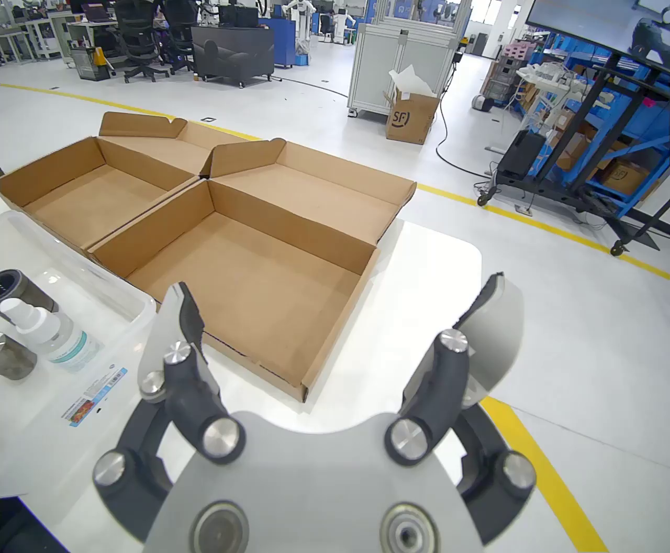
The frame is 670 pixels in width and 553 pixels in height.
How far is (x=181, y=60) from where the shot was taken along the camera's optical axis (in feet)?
11.279

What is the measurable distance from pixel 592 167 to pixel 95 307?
2.450m

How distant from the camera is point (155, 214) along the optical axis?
368 mm

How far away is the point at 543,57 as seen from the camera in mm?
2694

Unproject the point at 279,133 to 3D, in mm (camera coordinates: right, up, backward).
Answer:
(-424, 1110, -2124)

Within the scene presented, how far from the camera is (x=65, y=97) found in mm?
2501

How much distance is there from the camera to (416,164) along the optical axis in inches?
75.97

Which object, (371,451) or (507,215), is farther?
(507,215)

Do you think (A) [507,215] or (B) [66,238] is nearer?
(B) [66,238]

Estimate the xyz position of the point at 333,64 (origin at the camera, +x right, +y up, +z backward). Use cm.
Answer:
(8.0, 342.8, -419.5)

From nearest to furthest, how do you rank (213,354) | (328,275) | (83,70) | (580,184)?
1. (213,354)
2. (328,275)
3. (580,184)
4. (83,70)

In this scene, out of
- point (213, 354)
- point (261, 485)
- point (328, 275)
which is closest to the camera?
point (261, 485)

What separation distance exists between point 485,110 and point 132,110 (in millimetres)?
4087

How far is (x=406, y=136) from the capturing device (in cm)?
218.2

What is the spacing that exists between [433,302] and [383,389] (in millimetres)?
156

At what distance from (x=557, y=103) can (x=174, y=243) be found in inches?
91.05

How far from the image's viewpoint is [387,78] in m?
2.178

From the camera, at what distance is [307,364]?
0.305 m

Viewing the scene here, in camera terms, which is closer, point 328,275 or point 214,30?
point 328,275

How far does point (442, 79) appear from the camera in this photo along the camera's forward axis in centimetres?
201.3

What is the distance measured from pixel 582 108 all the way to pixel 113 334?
2.147 meters

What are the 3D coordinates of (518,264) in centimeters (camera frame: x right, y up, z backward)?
(100.3, -0.4, -127.2)

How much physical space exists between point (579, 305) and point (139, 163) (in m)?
1.748
